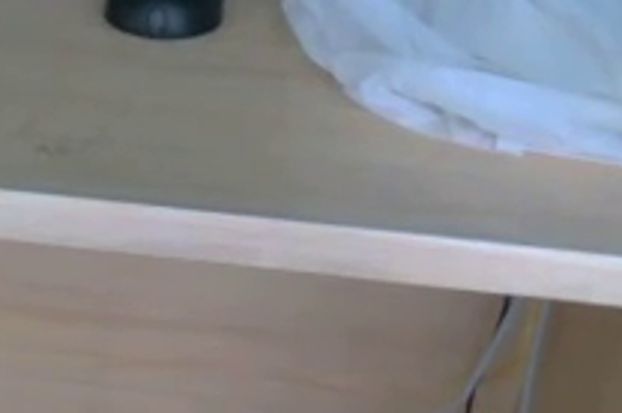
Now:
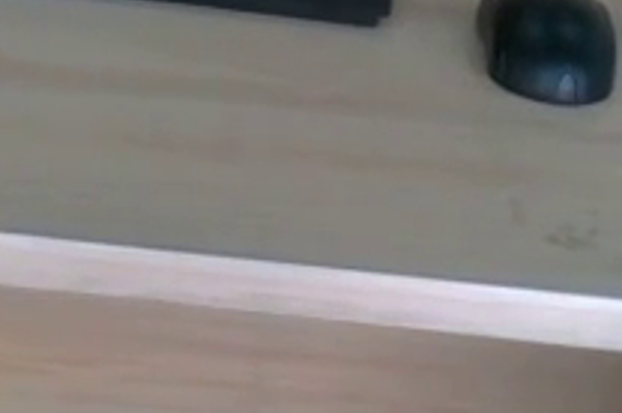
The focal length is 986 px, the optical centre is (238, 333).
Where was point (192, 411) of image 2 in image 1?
[37, 374]
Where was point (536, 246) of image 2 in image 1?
[29, 152]
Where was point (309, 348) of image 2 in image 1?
[139, 312]
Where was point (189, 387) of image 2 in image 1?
[31, 350]
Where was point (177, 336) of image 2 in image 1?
[14, 299]
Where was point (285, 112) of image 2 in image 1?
out of view
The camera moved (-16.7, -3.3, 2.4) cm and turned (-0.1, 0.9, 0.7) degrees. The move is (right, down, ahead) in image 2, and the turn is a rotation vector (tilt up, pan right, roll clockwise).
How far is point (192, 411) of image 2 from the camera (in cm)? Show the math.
Match in image 1: (37, 374)
Lens distortion: small
With the camera's turn undone = (37, 374) rotated by (0.1, -0.9, -0.7) degrees = (21, 375)
Parallax in x = 21 - 192 = -171 px
Pixels from centre = 21 - 238 = -217 px
Depth = (focal length * move right - pixels from centre * move ahead) / parallax = (986 * (-16.7) - (-217) * 2.4) / (-171) = (-16466.2 - (-520.8)) / (-171) = -15945.4 / (-171) = 93.2 cm
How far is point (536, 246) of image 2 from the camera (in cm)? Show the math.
Match in image 1: (29, 152)
Lens distortion: small
With the camera's turn undone = (29, 152) rotated by (0.1, -0.9, -0.7) degrees = (10, 152)
Parallax in x = 10 - 536 = -526 px
Pixels from centre = 10 - 238 = -228 px
Depth = (focal length * move right - pixels from centre * move ahead) / parallax = (986 * (-16.7) - (-228) * 2.4) / (-526) = (-16466.2 - (-547.2)) / (-526) = -15919 / (-526) = 30.3 cm
